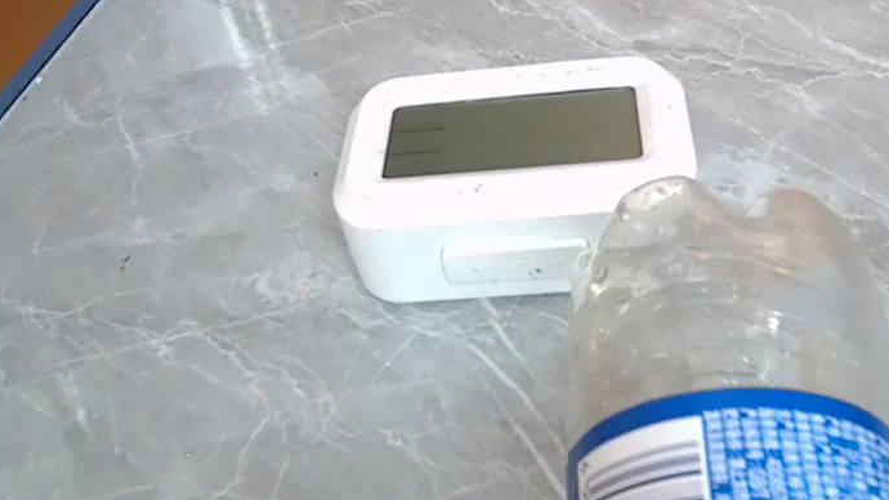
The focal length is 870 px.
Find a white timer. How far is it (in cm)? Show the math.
Location: (518, 175)
Edge pixels: (331, 200), (697, 164)
Apparent span = √((697 − 331)² + (200 − 164)²) = 368 px
Real span ≈ 8.8 cm
Depth = focal length × real span ÷ apparent span = 870 × 8.8 ÷ 368 = 20.8 cm
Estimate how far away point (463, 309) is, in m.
0.223
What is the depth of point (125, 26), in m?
0.331
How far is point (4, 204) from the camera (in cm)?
27.2
